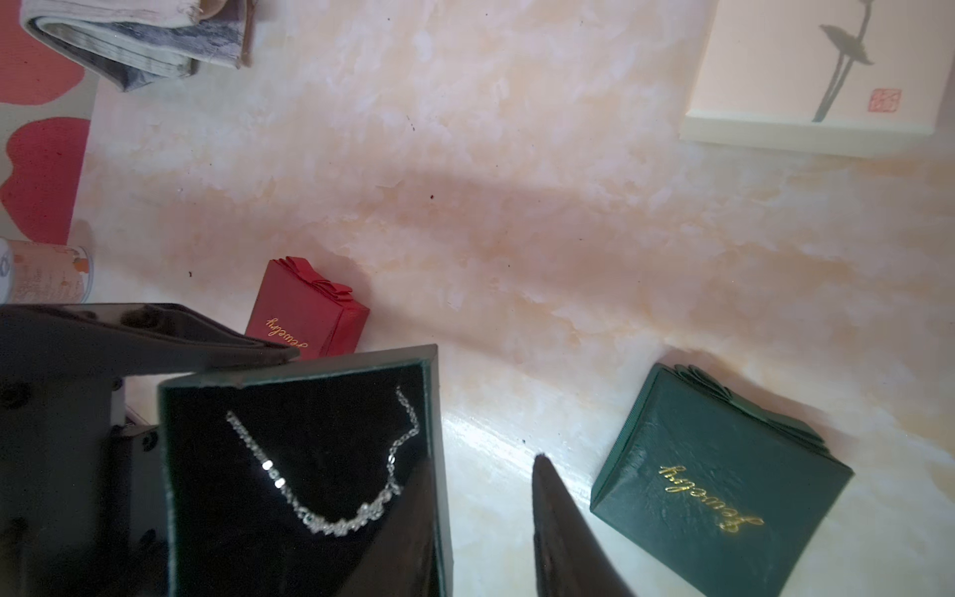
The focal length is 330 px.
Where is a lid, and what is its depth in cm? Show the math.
Pixel: (718, 485)
Edges: (664, 564), (760, 408)
Size in the image = √((760 - 664)² + (564 - 408)²) = 183 px
Actual size ≈ 8.7 cm
Distance from the camera = focal length × actual size / size in the image = 330 × 8.7 / 183 = 15.7 cm
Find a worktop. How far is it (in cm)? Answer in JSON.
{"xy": [517, 207], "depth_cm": 22.7}
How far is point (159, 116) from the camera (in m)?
0.389
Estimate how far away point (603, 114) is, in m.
0.210
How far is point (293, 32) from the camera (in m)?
0.315
